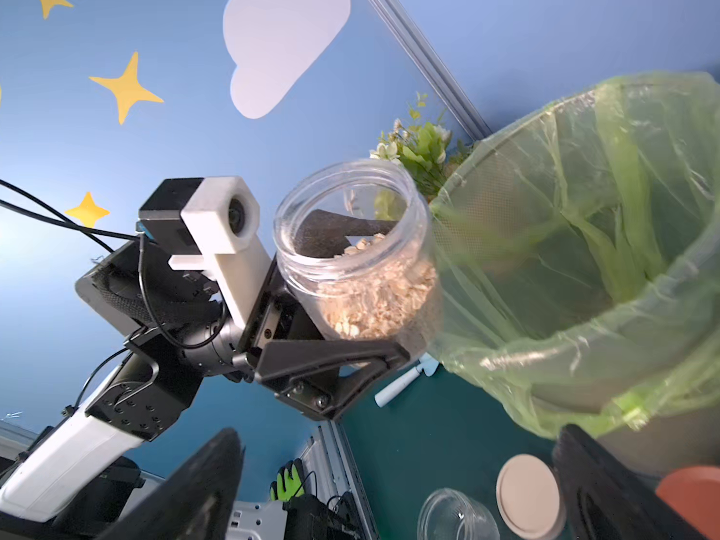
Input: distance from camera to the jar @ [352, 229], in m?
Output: 0.191 metres, roughly.
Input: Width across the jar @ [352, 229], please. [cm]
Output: Looks like 7.9 centimetres.
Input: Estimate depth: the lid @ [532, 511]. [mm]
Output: Approximately 369 millimetres.
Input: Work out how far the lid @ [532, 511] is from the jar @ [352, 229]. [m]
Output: It comes to 0.381 metres.
